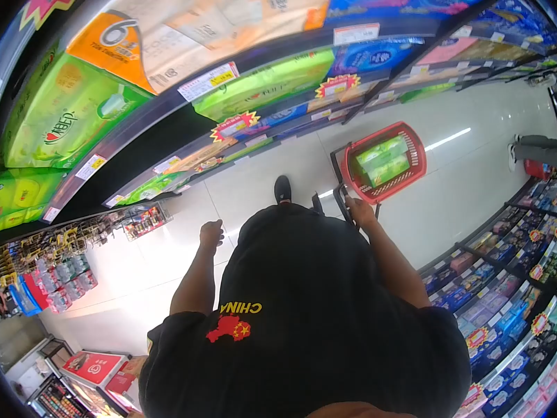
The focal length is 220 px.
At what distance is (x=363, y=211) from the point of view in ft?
1.85

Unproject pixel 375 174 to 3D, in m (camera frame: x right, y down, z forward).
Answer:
(0.512, -0.181, 1.044)

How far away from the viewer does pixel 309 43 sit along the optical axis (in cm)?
27.0

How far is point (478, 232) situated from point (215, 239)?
6.948 ft

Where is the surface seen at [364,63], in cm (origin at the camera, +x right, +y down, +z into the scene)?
(23.3, -40.2, 46.0)

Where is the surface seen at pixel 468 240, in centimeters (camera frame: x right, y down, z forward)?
(163.4, 27.9, 129.4)

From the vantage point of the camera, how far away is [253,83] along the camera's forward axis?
1.207ft

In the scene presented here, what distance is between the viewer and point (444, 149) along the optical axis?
1.32 meters

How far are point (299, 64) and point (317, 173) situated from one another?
3.419ft

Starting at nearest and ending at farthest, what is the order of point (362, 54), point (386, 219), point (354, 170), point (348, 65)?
point (362, 54) → point (348, 65) → point (354, 170) → point (386, 219)

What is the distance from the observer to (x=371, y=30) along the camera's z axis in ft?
0.83

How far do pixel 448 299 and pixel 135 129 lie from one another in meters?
1.65

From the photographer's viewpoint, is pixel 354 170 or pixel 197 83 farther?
pixel 354 170

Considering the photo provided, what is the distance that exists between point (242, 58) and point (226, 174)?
106.9cm

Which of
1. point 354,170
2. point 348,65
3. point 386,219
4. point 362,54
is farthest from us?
point 386,219

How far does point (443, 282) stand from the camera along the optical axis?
1.12 m

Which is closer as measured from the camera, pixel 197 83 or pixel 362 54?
pixel 197 83

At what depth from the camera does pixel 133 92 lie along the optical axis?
0.23 m

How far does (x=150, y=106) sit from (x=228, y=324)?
340 mm

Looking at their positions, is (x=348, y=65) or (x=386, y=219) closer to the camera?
(x=348, y=65)

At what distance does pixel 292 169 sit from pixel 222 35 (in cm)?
112.6

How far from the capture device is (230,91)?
0.37m

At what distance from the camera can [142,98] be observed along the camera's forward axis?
0.25 m
